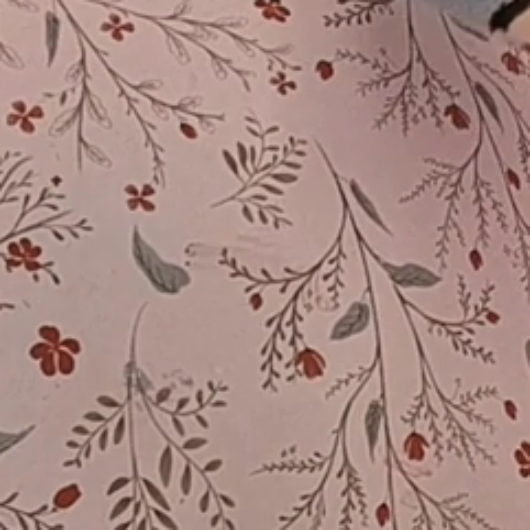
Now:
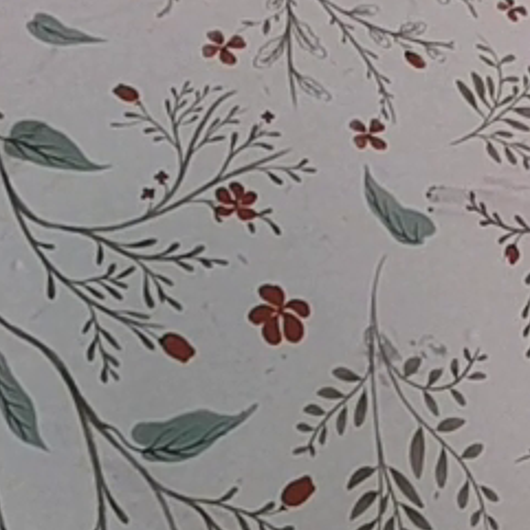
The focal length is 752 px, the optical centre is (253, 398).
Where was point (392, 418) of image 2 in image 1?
[145, 438]
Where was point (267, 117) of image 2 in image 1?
[55, 181]
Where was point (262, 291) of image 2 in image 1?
[42, 331]
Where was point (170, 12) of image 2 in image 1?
out of view
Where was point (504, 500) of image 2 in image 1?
[240, 506]
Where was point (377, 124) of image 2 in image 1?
[148, 188]
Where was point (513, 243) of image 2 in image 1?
[257, 292]
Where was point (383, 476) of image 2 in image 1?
[137, 485]
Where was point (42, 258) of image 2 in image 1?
out of view
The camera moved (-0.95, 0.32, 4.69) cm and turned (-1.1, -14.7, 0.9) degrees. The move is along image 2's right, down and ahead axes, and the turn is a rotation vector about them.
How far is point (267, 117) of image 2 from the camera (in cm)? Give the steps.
Same point in image 1: (55, 181)
Lens distortion: too large to triangulate
Estimated depth ~ 21.8 cm
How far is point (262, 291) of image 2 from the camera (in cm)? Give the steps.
Same point in image 1: (42, 331)
Lens distortion: too large to triangulate
Estimated depth ~ 20.4 cm
